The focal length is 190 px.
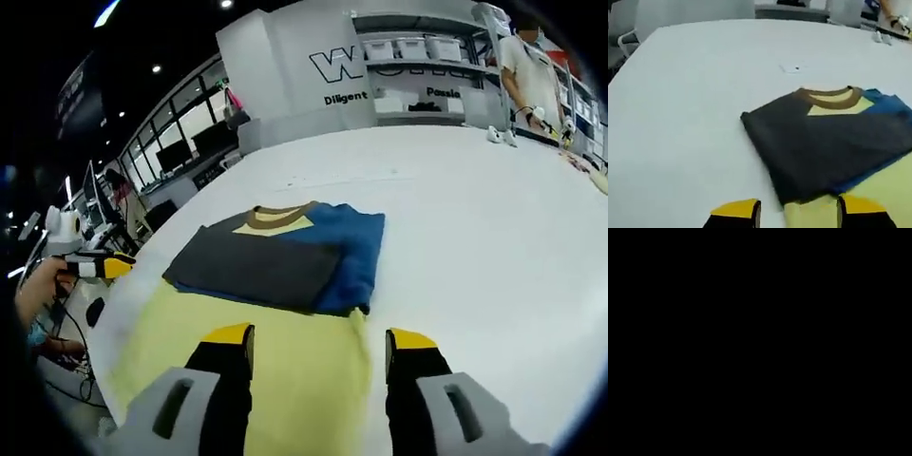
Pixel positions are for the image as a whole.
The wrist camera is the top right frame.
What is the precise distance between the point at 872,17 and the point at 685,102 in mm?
3239

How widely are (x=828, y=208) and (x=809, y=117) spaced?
0.491 ft

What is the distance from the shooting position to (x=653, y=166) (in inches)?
8.24

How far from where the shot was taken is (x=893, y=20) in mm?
1040

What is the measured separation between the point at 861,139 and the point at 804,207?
0.465 feet

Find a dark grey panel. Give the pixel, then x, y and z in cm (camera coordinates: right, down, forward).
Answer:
[833, 137], at (10.4, 3.4, 25.1)

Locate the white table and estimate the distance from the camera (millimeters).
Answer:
[657,133], 254 millimeters

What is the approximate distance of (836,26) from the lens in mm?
938

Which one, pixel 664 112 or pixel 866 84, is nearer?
pixel 664 112

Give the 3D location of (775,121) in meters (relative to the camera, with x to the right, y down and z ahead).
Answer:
(0.022, 0.011, 0.273)

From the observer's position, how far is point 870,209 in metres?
0.07

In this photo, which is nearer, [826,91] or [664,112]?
[664,112]

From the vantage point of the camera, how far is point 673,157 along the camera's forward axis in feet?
0.73

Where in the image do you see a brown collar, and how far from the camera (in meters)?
(826, 93), 0.343 meters

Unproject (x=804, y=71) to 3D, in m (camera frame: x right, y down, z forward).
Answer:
(0.103, -0.102, 0.426)

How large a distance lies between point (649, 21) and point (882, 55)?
2499mm

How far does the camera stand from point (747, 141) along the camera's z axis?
250mm

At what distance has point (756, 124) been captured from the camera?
10.43 inches

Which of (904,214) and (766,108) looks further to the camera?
(766,108)

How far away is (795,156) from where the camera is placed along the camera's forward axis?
21.9 cm
